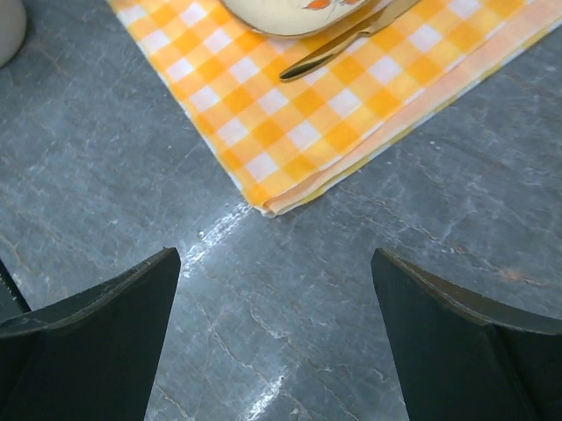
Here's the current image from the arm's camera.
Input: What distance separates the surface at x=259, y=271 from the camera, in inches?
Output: The camera is 12.7 in from the surface at x=259, y=271.
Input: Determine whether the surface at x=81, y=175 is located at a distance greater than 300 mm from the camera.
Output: Yes.
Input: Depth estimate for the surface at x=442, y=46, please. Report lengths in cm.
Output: It's 33.7 cm away.
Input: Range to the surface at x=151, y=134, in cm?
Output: It's roughly 37.1 cm from the lens.
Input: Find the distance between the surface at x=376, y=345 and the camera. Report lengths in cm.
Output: Maybe 29.5 cm.
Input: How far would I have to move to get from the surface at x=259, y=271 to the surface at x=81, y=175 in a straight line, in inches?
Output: About 8.9 in apart.
